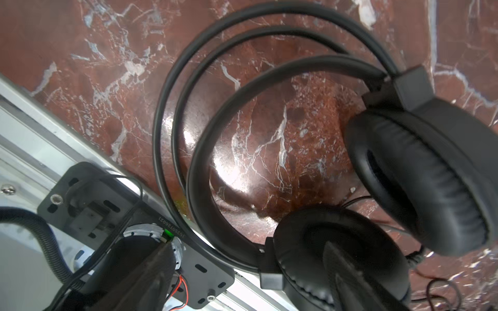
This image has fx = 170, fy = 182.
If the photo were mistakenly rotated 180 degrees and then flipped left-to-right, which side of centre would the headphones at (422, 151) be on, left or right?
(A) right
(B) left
A
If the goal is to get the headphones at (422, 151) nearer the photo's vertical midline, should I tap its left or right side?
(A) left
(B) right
B
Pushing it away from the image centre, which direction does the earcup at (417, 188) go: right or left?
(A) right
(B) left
A
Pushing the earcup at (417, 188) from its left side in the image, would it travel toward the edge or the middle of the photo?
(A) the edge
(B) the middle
A
